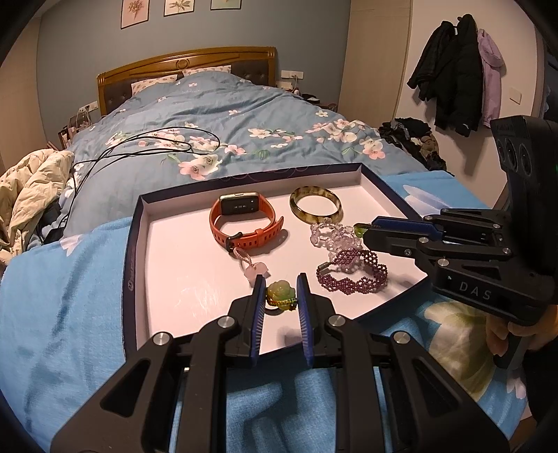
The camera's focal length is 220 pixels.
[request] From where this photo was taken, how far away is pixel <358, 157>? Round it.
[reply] About 0.65 m
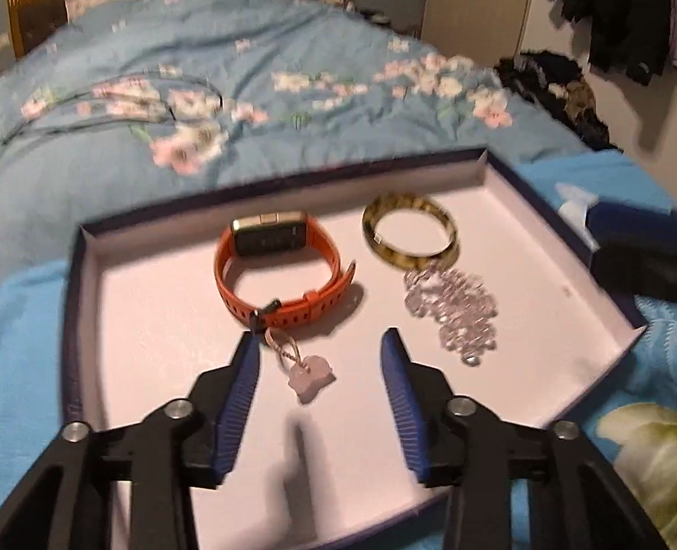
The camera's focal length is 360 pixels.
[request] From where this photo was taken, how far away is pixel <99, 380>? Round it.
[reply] About 0.14 m
